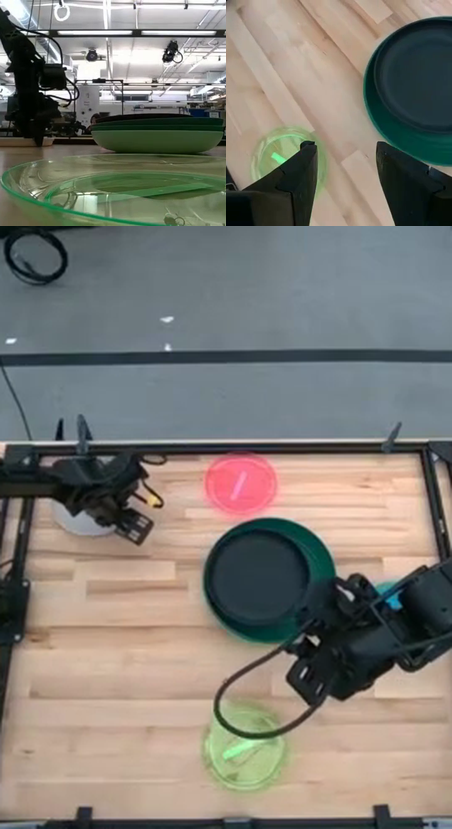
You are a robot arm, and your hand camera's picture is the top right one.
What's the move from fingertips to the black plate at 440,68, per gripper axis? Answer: 0.174 m right; 0.008 m up; 0.257 m forward
